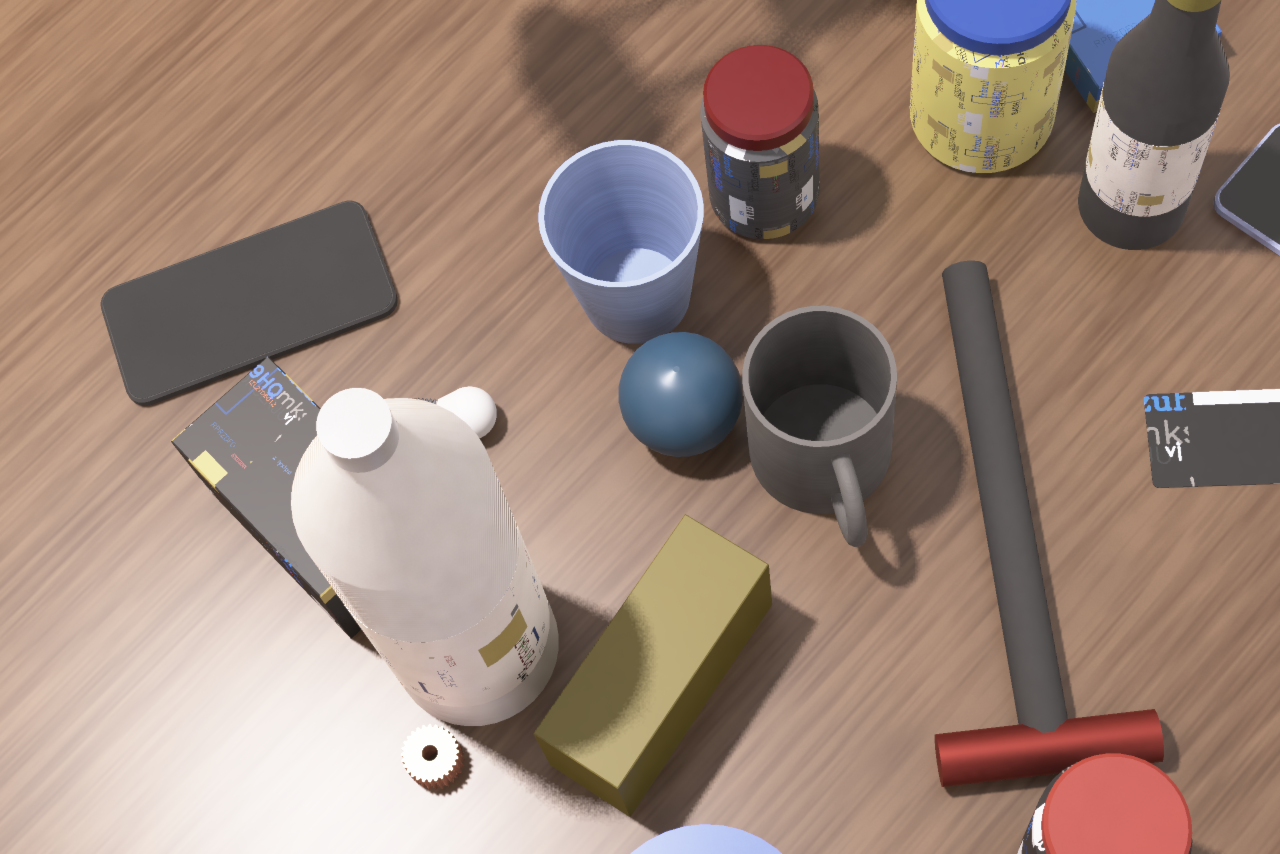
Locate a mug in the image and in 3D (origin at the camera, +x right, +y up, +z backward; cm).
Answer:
[821,399], at (9.9, 1.5, -114.5)

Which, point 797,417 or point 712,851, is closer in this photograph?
point 712,851

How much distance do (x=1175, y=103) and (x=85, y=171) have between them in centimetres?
62.9

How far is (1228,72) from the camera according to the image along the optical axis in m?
1.044

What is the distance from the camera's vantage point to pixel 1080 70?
119.0 centimetres

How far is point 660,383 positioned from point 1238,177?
0.353 metres

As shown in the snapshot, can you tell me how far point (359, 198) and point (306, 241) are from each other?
4.2cm

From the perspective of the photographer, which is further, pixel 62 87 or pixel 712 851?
pixel 62 87

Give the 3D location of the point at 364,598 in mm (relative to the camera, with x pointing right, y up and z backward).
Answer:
(-118, -74, -899)

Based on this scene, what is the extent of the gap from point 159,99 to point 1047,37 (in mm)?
530

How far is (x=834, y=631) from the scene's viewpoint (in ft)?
3.605

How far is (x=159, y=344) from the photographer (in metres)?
1.187

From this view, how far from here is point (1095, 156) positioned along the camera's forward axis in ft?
3.656

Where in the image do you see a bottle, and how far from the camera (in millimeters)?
[426, 555], 873 millimeters

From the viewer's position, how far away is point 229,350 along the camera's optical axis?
118.1 cm

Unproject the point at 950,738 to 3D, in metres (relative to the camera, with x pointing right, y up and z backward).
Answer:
(0.155, -0.156, -1.048)

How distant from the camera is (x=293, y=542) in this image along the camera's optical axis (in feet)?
3.487

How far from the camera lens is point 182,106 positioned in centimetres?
125.5

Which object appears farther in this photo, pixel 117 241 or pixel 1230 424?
pixel 117 241
